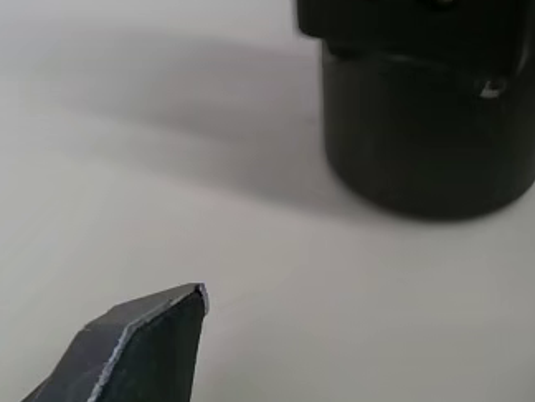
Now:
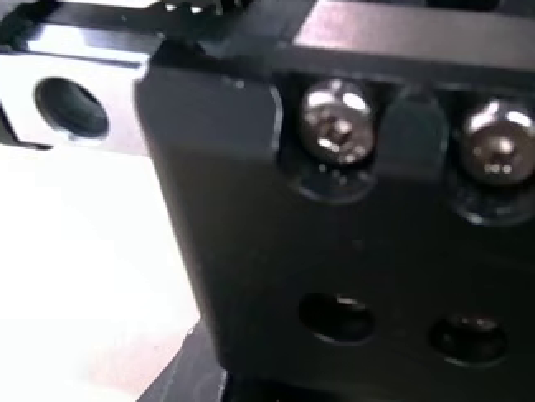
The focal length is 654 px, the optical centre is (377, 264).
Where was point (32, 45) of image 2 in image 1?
out of view
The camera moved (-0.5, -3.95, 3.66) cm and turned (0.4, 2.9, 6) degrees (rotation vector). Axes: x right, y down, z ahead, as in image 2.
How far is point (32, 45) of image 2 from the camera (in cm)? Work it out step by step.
Same point in image 1: out of view, so can't triangulate
Depth ≈ 5.5 cm
